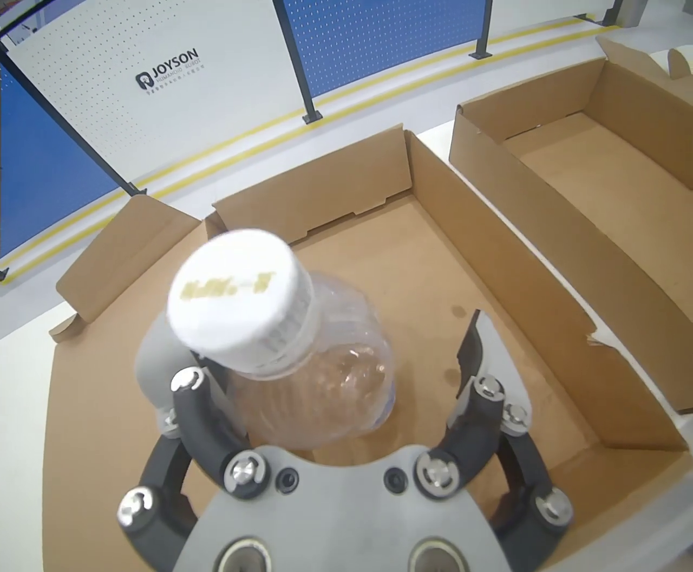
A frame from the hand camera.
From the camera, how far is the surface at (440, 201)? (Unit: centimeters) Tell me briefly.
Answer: About 25 cm from the camera.
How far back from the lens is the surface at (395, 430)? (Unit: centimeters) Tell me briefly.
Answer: Approximately 20 cm.
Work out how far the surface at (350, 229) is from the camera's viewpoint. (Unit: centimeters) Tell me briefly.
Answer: It's roughly 29 cm from the lens.
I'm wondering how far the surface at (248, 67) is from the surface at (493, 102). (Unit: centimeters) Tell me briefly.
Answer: Close to 200 cm.
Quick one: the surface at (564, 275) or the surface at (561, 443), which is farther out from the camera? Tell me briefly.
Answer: It would be the surface at (564, 275).
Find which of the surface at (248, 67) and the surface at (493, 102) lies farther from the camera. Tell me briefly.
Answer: The more distant is the surface at (248, 67).
